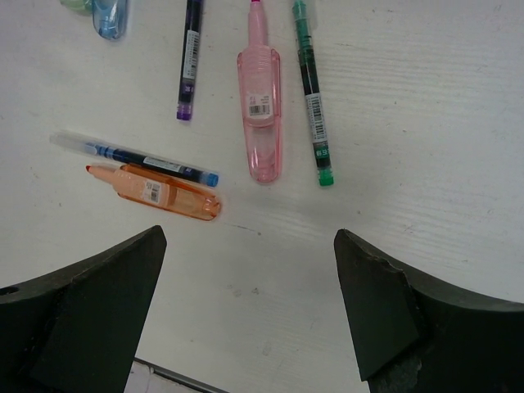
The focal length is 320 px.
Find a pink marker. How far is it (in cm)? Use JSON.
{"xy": [259, 60], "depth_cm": 19.7}
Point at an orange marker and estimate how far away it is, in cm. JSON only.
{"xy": [142, 186], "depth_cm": 24.0}
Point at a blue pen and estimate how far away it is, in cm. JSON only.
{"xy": [71, 141], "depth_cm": 26.4}
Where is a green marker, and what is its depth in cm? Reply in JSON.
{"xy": [306, 55], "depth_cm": 19.3}
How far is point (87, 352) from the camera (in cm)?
8.6
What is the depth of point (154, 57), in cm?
22.7
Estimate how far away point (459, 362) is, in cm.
6.0
